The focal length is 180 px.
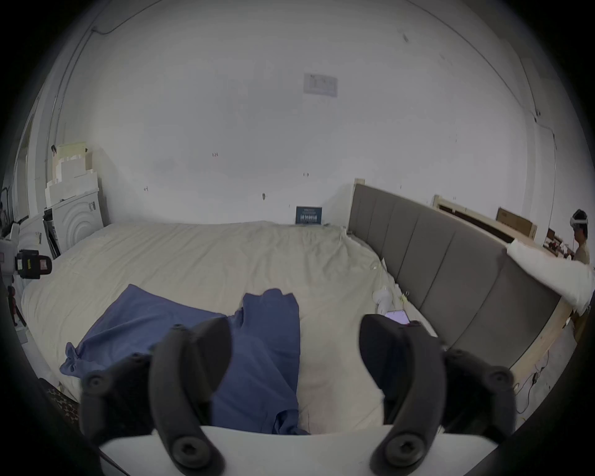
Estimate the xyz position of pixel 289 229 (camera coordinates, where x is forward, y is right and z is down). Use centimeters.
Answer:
(104.4, -4.8, -5.2)

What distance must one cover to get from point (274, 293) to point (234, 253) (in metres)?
0.325

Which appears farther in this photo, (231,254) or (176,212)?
(176,212)

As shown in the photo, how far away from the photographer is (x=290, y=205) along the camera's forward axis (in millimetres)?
1167

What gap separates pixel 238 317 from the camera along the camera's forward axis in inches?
16.08

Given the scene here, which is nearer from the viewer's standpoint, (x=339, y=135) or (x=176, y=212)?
(x=339, y=135)

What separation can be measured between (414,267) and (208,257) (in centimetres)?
77.8

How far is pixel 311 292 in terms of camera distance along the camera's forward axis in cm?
53.4

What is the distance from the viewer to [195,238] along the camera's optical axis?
0.850 m

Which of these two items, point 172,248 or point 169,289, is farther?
point 172,248

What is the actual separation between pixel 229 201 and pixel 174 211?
0.466 metres

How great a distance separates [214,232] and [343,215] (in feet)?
2.830

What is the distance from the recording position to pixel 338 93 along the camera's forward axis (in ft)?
2.882

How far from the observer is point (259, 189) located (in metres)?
1.107

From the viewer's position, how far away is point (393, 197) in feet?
2.075

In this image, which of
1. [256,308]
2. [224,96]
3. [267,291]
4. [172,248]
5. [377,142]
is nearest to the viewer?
[256,308]

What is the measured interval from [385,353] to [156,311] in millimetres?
564

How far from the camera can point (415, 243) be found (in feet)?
1.571

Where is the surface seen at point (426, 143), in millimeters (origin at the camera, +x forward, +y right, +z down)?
(1020, 1024, -759)

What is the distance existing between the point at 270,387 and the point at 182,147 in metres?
1.351

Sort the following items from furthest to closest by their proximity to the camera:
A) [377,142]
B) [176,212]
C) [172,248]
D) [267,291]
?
[176,212]
[377,142]
[172,248]
[267,291]

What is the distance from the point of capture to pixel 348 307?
1.561 ft

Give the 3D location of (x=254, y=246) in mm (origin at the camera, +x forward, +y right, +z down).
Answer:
(805, -202, 38)
